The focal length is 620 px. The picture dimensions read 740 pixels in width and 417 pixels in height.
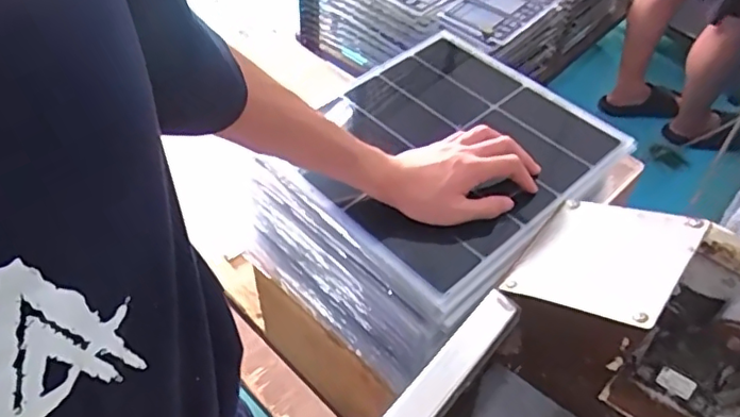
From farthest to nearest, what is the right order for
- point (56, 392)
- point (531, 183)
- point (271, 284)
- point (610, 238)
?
1. point (271, 284)
2. point (531, 183)
3. point (610, 238)
4. point (56, 392)

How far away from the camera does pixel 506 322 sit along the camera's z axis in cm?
54.1

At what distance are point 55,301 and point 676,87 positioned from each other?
7.720 feet

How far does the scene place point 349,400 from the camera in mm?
797

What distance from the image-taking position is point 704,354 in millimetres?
538

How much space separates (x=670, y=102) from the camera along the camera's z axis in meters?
2.237

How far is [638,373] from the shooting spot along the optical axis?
1.857 feet

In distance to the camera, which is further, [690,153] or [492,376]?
[690,153]

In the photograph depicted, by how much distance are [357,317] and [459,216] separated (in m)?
0.156

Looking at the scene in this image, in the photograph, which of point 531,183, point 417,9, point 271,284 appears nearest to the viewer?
point 531,183

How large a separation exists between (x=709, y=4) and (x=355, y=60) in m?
1.139

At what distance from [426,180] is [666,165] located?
1.852m

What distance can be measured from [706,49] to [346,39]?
1.141 metres

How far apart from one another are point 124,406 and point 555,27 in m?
2.038

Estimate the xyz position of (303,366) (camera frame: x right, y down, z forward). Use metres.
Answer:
(-0.092, 0.218, 0.859)

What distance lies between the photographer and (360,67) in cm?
210.5

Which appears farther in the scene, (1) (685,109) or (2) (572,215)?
(1) (685,109)

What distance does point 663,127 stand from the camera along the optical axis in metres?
2.188

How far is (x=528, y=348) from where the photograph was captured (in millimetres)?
574

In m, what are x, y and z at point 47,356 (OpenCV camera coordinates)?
(-0.124, 0.057, 0.240)

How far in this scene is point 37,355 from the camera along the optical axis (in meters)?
0.237

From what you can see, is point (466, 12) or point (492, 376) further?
point (466, 12)

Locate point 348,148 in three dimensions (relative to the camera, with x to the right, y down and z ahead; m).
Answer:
(-0.021, -0.057, 0.590)
